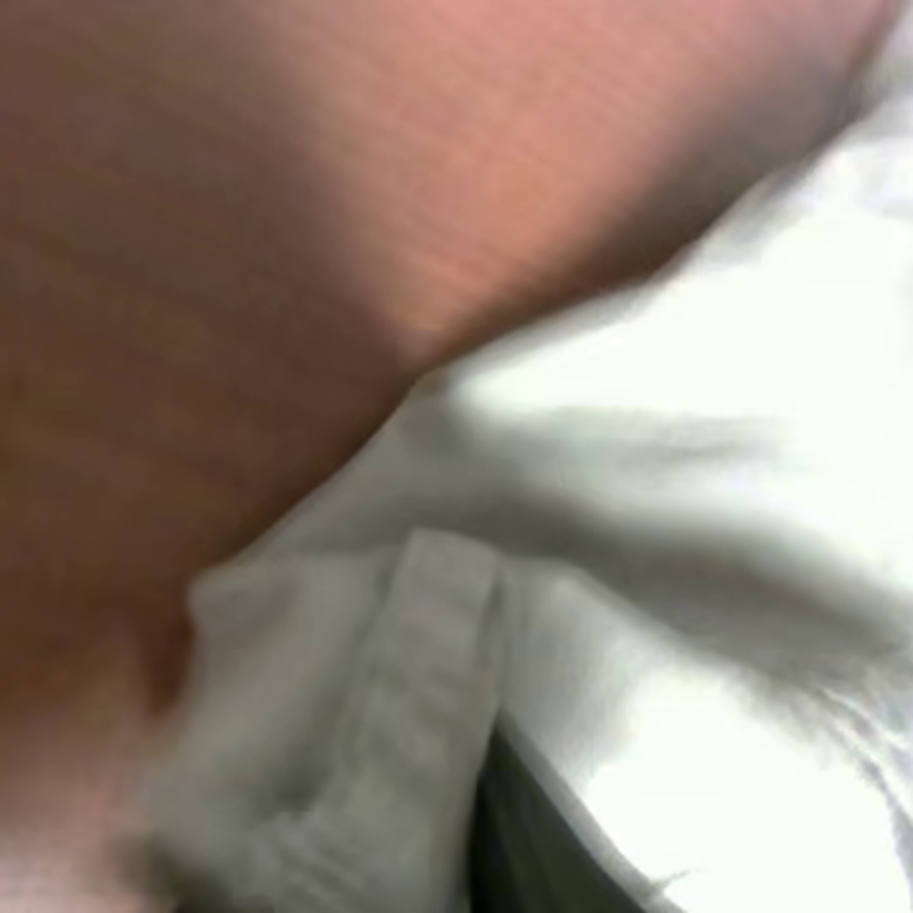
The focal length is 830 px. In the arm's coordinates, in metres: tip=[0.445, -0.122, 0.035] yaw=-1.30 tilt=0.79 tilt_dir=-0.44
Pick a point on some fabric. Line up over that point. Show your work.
Fabric: at (866, 419)
Going straight down, the gripper lands at: (241, 693)
Error right in the picture: about 0.171 m
Error up in the picture: about 0.059 m
Picture right, in the arm's axes = (cos(yaw), sin(yaw)) = (cos(-1.30), sin(-1.30)) = (0.267, -0.964)
Picture up, in the arm's axes = (-sin(yaw), cos(yaw)) = (0.964, 0.267)
Move = error right * picture right + error up * picture up = 0.171 * (0.267, -0.964) + 0.059 * (0.964, 0.267) = (0.103, -0.149) m
Goal = tip + move = (0.445, -0.122) + (0.103, -0.149) = (0.548, -0.271) m
Length of the move = sqrt(0.103^2 + (-0.149)^2) = 0.181 m
Lined up already (within 0.02 m)? 0.181 >= 0.02, so no
